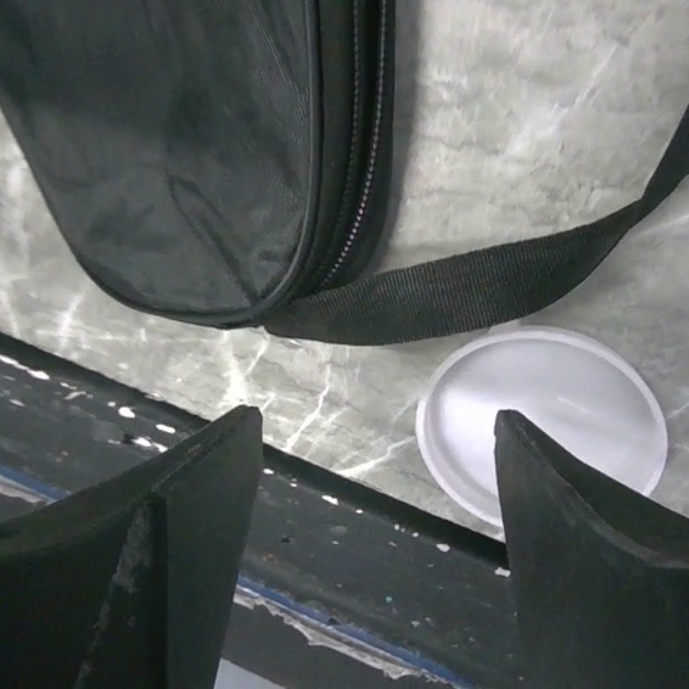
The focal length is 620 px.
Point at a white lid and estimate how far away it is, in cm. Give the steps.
Pixel: (541, 372)
Edge pixels: (420, 444), (652, 394)
Apparent span = sqrt((652 - 420)^2 + (444 - 394)^2) = 237 px
Actual span ≈ 6.7 cm
Distance = focal length * actual span / apparent span = 620 * 6.7 / 237 = 17.5 cm
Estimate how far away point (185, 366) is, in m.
0.206
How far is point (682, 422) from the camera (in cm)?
16.2
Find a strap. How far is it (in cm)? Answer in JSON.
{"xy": [474, 290], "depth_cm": 15.1}
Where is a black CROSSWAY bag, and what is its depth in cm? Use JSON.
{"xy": [198, 108], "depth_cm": 14.8}
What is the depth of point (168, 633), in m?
0.090
